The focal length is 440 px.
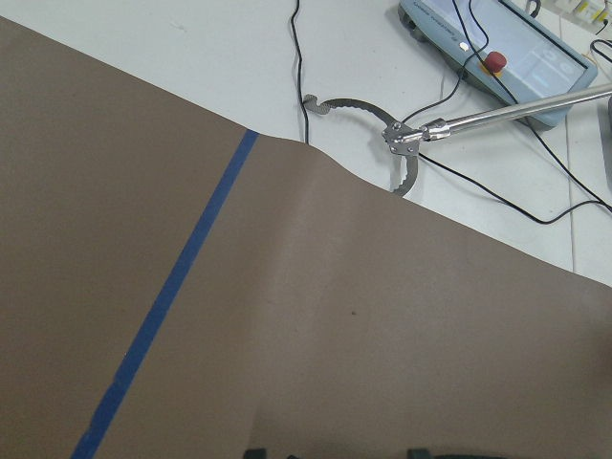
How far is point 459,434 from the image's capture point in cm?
29.3

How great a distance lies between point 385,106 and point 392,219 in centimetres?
27.3

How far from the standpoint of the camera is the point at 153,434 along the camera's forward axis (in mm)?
242

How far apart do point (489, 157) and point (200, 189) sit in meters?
0.428

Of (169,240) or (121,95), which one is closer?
(169,240)

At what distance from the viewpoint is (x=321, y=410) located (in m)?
0.274

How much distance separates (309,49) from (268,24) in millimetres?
64

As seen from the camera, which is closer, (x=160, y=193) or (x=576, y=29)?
(x=160, y=193)

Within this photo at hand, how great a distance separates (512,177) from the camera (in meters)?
0.591

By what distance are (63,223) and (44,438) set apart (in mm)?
127

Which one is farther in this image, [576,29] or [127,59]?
[576,29]

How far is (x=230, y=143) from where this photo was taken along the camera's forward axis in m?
0.351

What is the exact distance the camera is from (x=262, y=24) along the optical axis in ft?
1.933

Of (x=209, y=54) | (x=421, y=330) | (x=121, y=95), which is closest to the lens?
(x=421, y=330)

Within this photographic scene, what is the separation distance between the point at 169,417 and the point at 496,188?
484mm

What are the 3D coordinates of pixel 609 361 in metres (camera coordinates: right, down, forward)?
(0.245, 0.105, 0.357)

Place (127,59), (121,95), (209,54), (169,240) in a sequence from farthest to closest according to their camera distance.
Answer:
(209,54), (127,59), (121,95), (169,240)

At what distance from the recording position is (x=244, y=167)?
34.3cm

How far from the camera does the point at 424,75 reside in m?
0.638

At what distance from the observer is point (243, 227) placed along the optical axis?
319mm

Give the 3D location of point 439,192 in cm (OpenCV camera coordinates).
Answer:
(16.1, -4.8, 54.0)

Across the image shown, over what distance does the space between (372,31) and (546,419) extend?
1.804ft

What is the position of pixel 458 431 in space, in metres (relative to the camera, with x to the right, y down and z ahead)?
(0.100, 0.132, 0.293)
